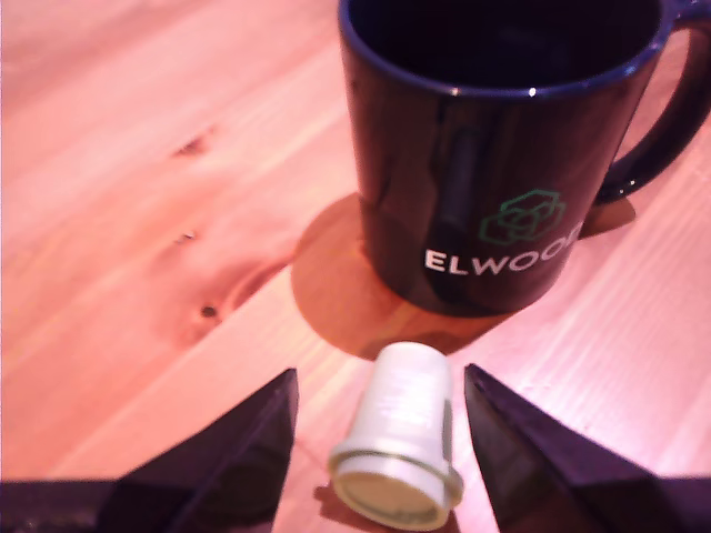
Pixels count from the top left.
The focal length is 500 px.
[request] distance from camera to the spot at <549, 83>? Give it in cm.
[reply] Roughly 17 cm
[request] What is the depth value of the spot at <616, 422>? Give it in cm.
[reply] Roughly 16 cm
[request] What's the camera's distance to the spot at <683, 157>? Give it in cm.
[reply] Roughly 22 cm
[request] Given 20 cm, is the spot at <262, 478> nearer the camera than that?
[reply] Yep
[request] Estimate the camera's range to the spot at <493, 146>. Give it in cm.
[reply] Roughly 12 cm
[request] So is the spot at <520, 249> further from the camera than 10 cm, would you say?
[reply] Yep
